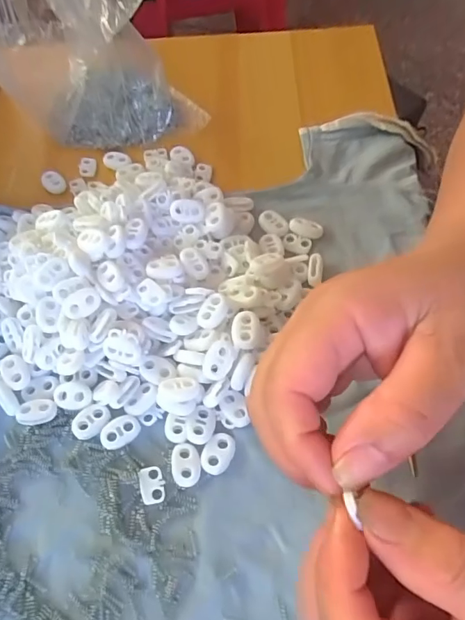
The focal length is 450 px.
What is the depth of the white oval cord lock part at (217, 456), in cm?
23.2
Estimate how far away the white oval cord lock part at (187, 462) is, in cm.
23.2
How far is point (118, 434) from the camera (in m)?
0.241
